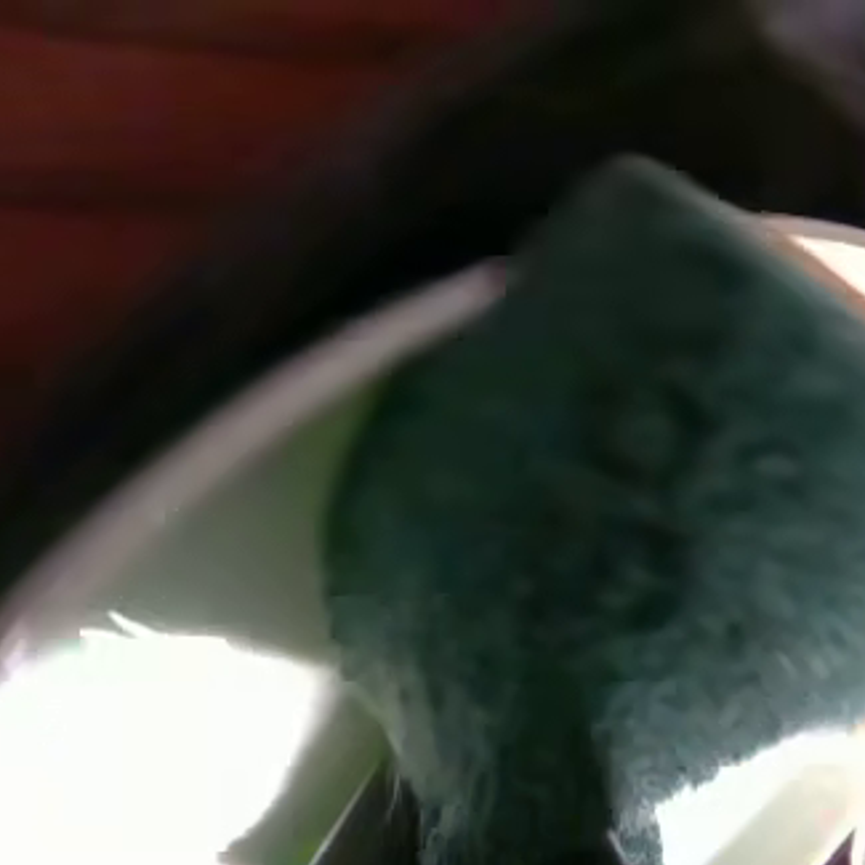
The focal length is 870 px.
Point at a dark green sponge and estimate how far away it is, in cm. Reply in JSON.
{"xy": [695, 530], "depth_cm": 8.6}
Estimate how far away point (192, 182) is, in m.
0.08
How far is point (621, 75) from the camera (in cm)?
9.8
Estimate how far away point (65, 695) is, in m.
0.10
